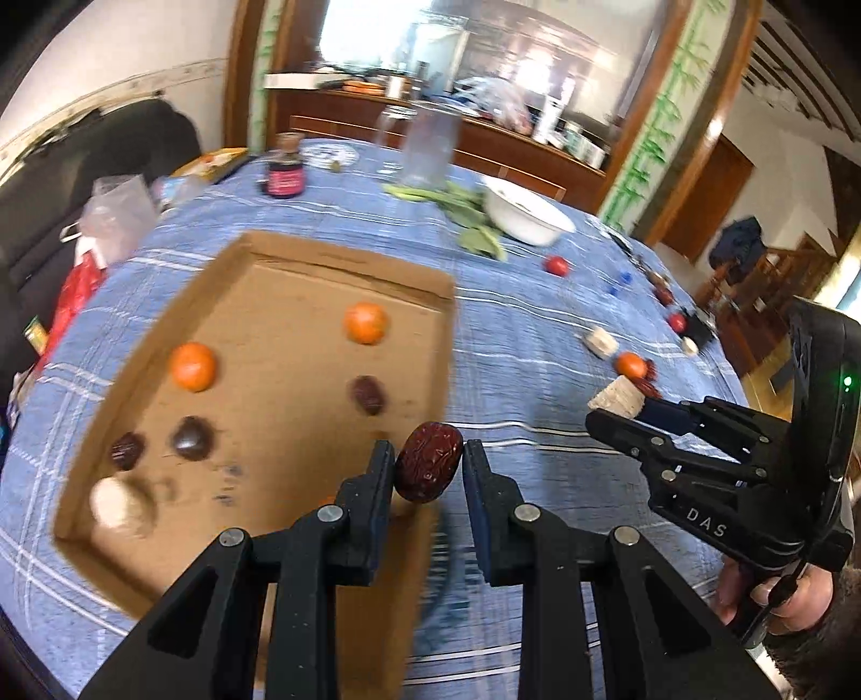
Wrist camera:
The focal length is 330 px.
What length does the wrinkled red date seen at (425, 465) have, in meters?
Approximately 0.03m.
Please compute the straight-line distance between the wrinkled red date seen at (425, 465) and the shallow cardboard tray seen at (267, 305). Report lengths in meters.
Approximately 0.21m.
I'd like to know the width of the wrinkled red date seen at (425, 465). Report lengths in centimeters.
Approximately 2cm.
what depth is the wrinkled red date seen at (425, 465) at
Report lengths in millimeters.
Approximately 111mm.
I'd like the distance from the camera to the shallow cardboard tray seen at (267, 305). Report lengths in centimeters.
Approximately 25cm.
